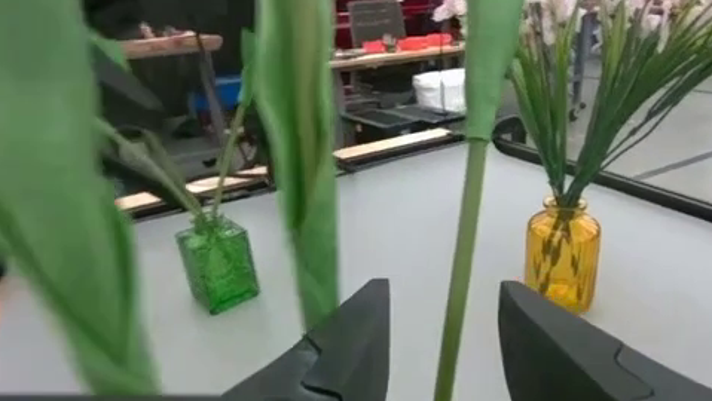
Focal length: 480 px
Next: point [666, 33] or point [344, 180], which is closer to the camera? Point [666, 33].
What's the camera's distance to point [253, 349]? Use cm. 40.9 cm.
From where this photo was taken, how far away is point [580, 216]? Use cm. 38.3 cm.
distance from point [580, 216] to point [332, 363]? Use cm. 37.0 cm.
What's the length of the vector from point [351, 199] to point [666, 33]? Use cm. 46.1 cm.
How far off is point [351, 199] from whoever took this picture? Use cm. 67.9 cm.
